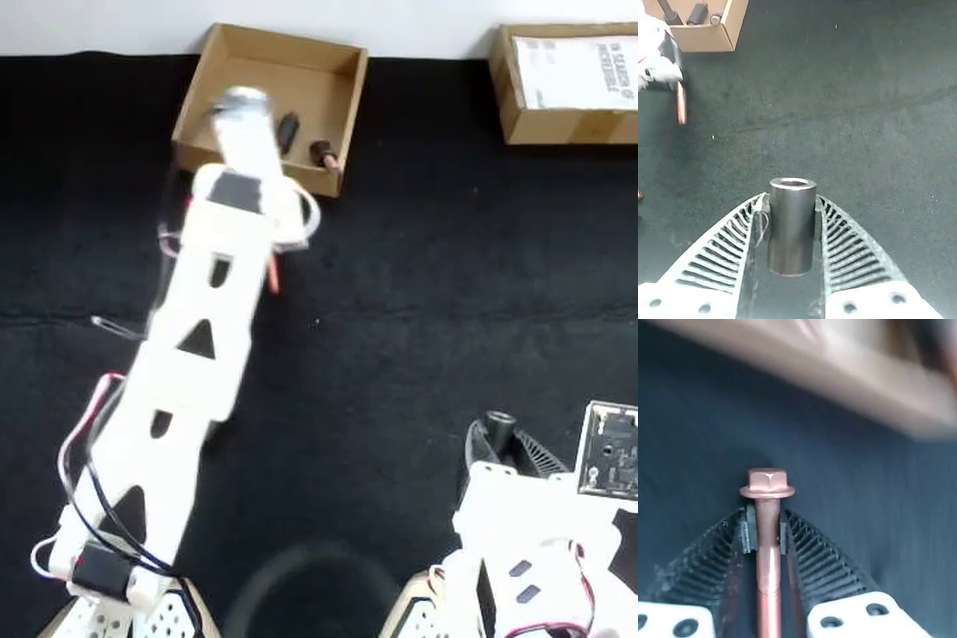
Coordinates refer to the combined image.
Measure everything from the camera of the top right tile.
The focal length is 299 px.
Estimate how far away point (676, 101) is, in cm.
34.6
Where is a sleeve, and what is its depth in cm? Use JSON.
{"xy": [791, 232], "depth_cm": 12.4}
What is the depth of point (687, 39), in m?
0.36
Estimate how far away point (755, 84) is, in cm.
34.4
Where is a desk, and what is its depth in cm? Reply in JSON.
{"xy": [905, 119], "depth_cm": 29.8}
